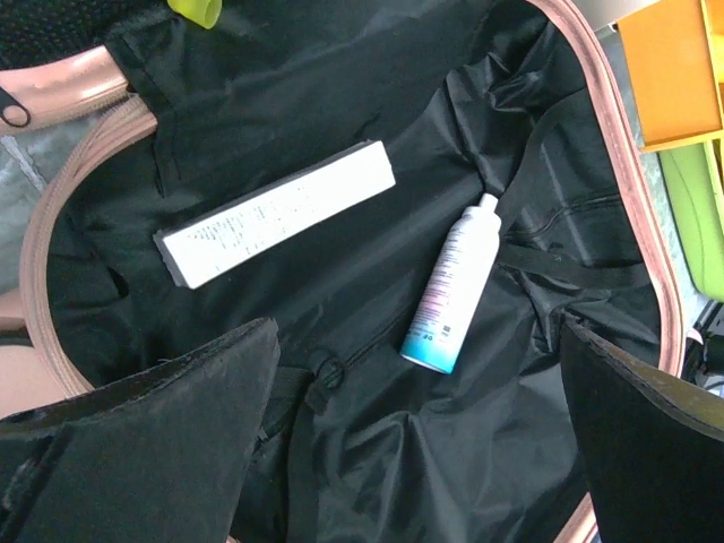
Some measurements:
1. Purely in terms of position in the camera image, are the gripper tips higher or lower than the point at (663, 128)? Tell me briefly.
The gripper tips are lower in the camera image.
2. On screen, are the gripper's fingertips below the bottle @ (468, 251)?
Yes.
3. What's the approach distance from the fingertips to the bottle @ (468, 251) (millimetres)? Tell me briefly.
The approach-axis offset between the TCP and the bottle @ (468, 251) is 186 millimetres.
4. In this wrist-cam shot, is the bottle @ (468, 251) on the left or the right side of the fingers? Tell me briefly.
Relative to my fingers, the bottle @ (468, 251) is on my right.
